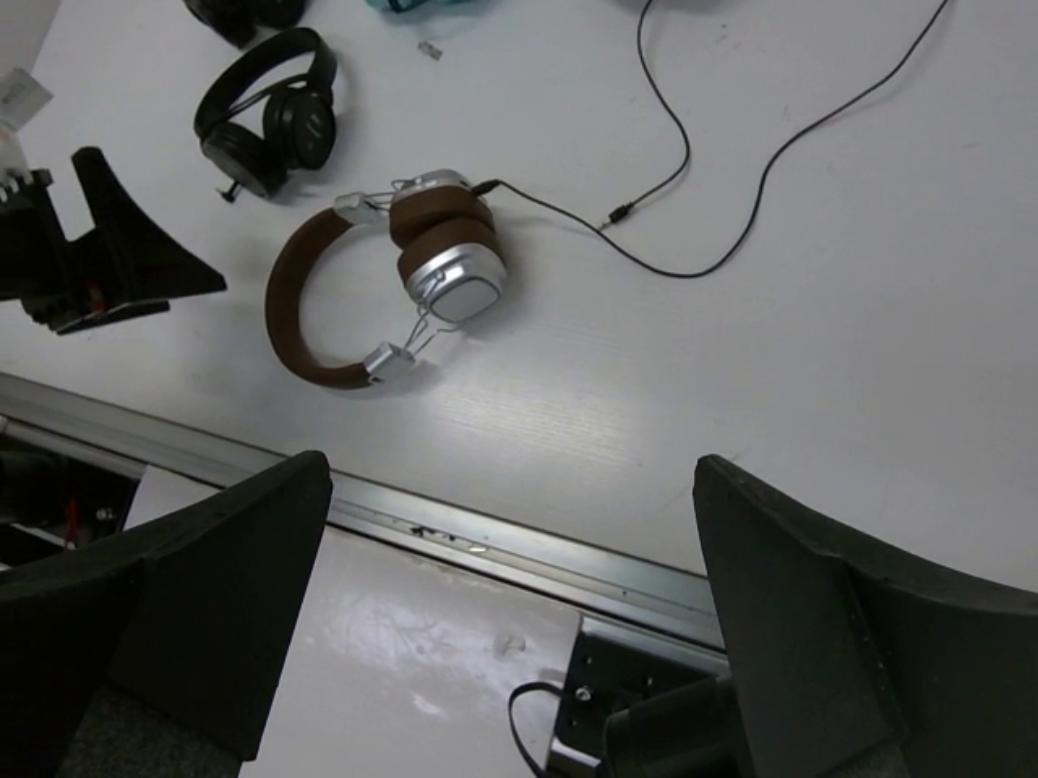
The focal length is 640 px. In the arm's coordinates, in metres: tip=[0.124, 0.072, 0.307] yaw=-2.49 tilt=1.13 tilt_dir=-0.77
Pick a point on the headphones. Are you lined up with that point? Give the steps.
Headphones: at (451, 268)
Going straight down, the gripper lands at: (668, 511)
Error right in the picture ≈ -0.129 m
Error up in the picture ≈ 0.162 m
Picture right, in the arm's axes = (cos(yaw), sin(yaw)) = (cos(-2.49), sin(-2.49)) = (-0.795, -0.606)
Picture up, in the arm's axes = (-sin(yaw), cos(yaw)) = (0.606, -0.795)
Move = error right × picture right + error up × picture up = -0.129 × (-0.795, -0.606) + 0.162 × (0.606, -0.795) = (0.201, -0.051) m
New position = tip + move = (0.124, 0.072) + (0.201, -0.051) = (0.325, 0.021) m
Length of the move = √(0.201² + (-0.051)²) = 0.207 m
Lined up (within 0.02 m)? 0.207 ≥ 0.02, so no
